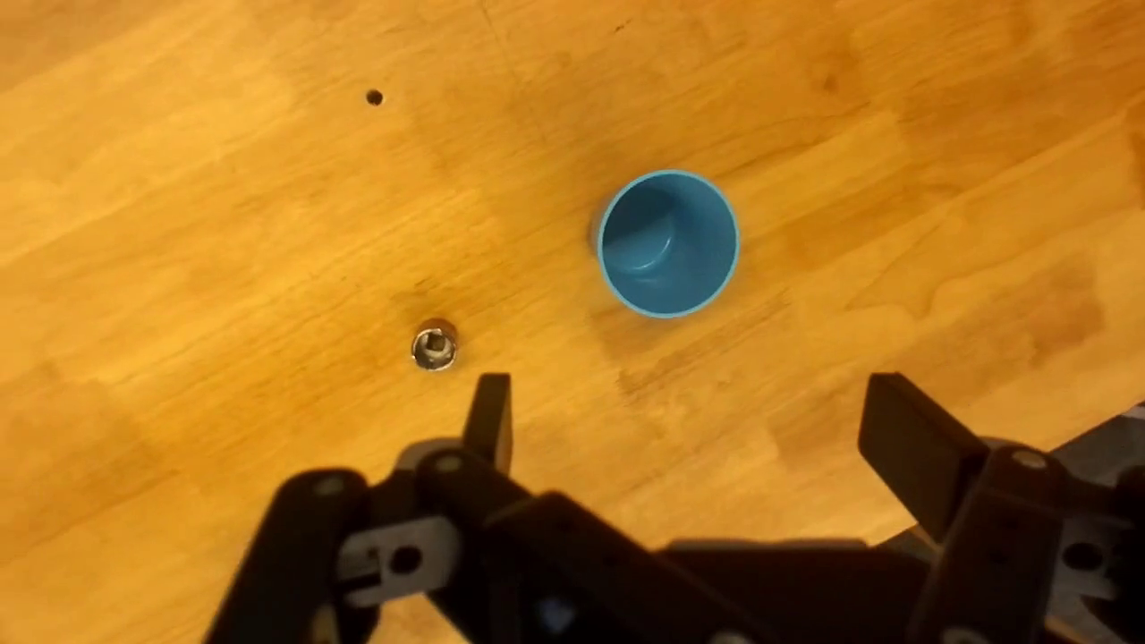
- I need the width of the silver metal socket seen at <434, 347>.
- 1.1 inches
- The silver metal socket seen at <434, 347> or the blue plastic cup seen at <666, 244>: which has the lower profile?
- the silver metal socket
